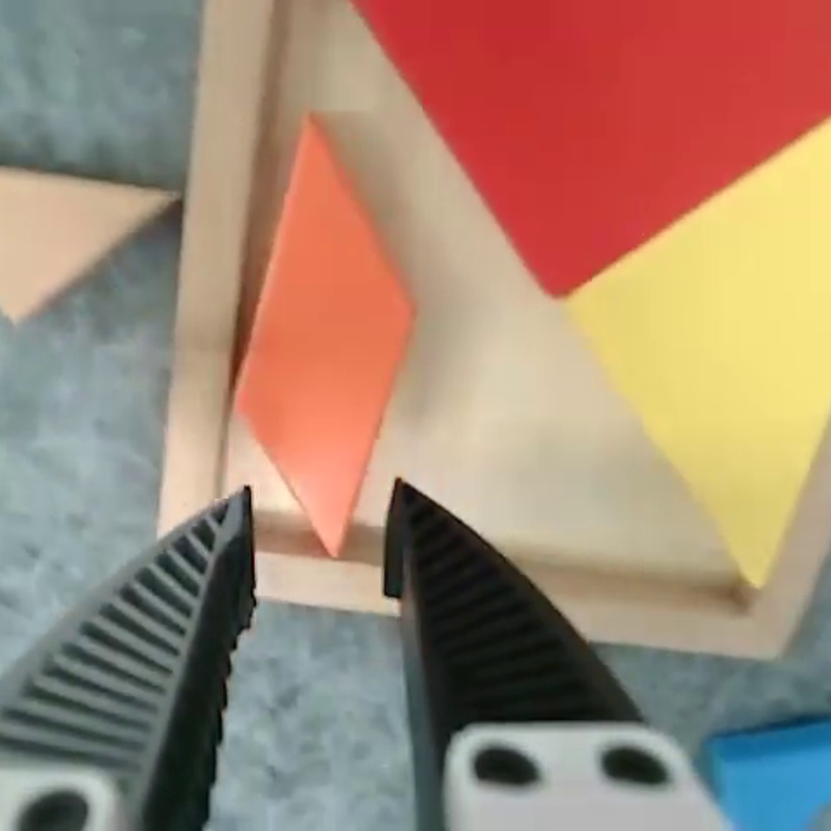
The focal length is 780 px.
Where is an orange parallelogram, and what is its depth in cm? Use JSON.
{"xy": [326, 347], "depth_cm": 13.3}
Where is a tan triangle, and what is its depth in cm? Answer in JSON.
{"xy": [19, 227], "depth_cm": 12.9}
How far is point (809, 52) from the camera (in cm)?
11.8
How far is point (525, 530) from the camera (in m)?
0.153
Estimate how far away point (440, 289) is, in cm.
13.7
